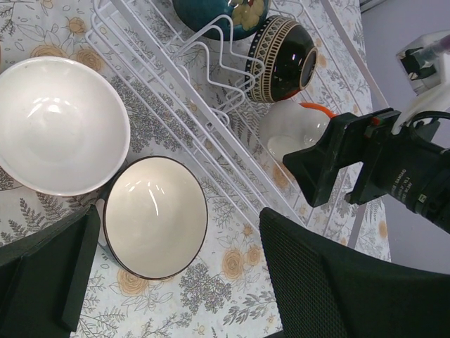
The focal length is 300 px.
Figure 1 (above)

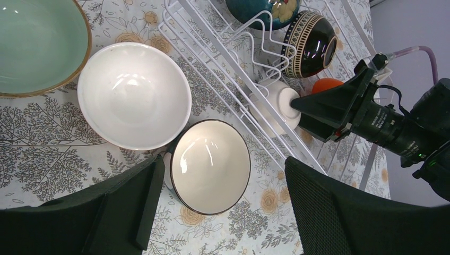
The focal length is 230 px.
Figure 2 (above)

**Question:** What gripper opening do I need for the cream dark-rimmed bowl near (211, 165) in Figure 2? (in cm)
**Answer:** 11.3

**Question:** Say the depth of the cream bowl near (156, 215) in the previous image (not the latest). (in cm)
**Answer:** 34.8

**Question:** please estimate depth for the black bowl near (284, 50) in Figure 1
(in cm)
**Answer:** 35.5

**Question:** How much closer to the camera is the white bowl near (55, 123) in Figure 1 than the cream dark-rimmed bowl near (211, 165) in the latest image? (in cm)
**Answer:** 5.5

